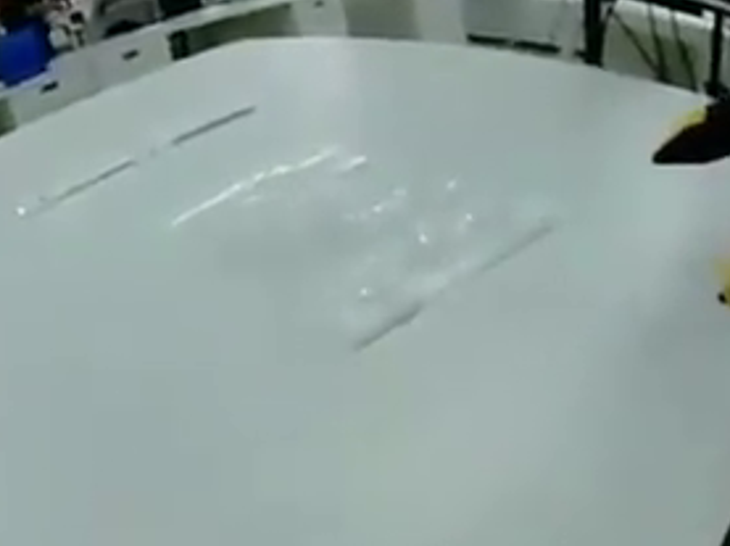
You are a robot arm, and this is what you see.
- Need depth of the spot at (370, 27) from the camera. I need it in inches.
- About 162 inches.
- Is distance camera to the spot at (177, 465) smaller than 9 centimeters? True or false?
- False.
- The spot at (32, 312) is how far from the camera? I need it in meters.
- It's 0.33 meters away.
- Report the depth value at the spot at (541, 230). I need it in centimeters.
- I'd say 35 centimeters.
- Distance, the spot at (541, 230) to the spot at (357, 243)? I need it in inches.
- I get 5 inches.
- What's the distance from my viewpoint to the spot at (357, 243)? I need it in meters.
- 0.35 meters from the camera.
